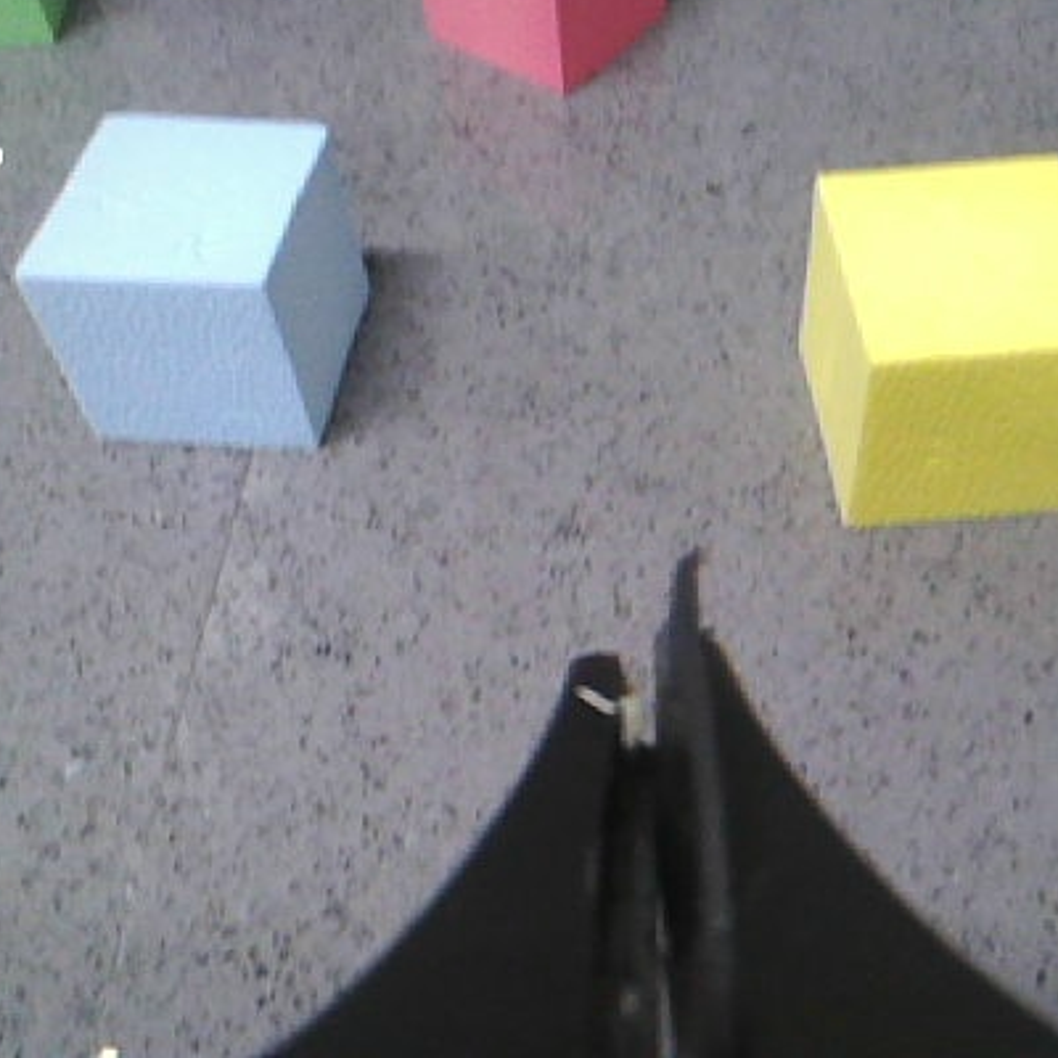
Prompt: Where would the yellow cube seen at column 972, row 331 land, bottom or top, once the image is given a quarter-turn clockwise?
Response: bottom

Prompt: Which way should the yellow cube seen at column 972, row 331 be pushed to move it toward the middle of the photo, left or right?
Response: left

